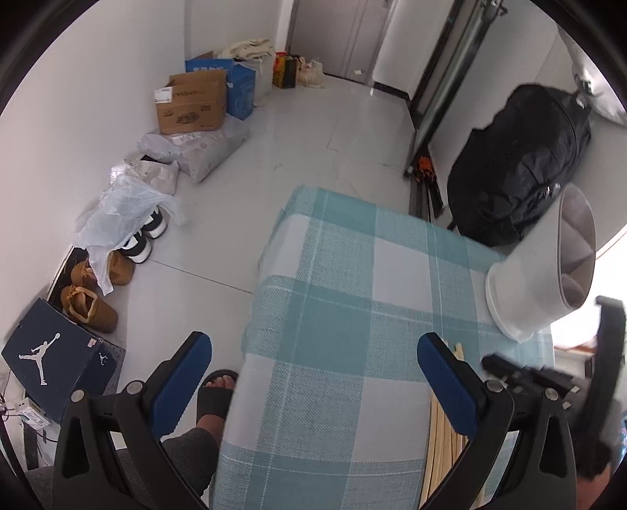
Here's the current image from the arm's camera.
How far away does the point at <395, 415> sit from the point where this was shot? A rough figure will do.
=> It's 17 cm away.
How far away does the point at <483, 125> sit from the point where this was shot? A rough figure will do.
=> It's 63 cm away.
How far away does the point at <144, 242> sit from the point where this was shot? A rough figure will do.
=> It's 59 cm away.
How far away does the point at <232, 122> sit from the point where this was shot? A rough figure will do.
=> It's 86 cm away.
